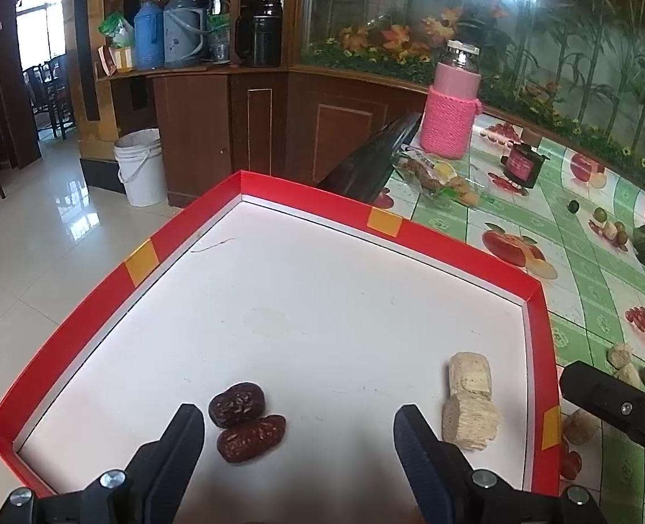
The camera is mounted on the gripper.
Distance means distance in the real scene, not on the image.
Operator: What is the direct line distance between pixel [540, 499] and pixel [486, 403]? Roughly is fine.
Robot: 9 cm
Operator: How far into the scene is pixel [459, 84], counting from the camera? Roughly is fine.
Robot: 43 cm
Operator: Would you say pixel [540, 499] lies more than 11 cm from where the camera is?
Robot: nope
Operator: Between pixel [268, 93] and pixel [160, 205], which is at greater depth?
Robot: pixel [160, 205]
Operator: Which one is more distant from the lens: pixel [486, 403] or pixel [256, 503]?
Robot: pixel [486, 403]
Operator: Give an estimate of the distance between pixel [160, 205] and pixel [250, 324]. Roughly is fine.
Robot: 176 cm
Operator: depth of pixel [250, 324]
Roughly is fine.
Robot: 19 cm
